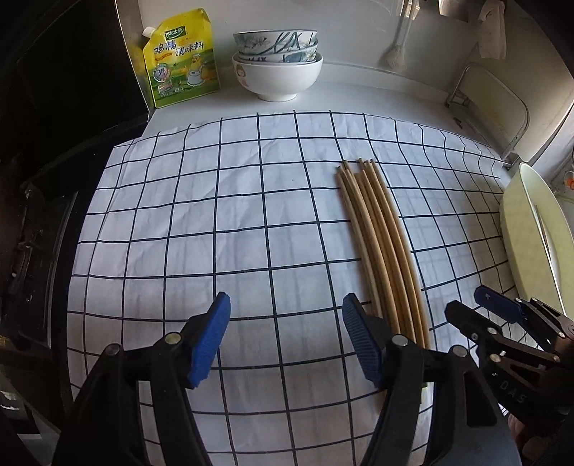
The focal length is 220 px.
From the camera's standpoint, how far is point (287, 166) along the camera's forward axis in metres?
0.230

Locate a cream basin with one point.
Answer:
(517,229)

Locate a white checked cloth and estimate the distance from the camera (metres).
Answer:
(179, 215), 0.200 metres

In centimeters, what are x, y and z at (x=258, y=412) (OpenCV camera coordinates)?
(-2.1, 13.1, 12.8)

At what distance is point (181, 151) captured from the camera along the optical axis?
234 mm

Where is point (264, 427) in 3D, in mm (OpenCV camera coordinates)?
(-17, 142, 122)

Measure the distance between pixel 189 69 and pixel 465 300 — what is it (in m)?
0.512

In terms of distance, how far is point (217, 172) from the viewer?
0.736ft

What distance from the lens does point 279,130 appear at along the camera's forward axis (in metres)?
0.246

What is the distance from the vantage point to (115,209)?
0.196 m

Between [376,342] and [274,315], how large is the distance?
0.330 feet

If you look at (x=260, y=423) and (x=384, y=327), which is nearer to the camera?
(x=384, y=327)

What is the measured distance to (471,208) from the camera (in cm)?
22.4

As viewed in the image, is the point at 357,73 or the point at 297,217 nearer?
the point at 297,217

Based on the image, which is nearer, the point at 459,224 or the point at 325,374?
the point at 325,374

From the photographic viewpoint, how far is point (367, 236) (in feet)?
0.638

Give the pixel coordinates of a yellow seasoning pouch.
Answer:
(181,61)

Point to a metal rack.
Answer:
[492,104]

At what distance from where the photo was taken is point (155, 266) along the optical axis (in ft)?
0.577

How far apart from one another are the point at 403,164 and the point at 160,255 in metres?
0.298

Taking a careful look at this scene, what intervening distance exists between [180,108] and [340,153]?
28.2cm
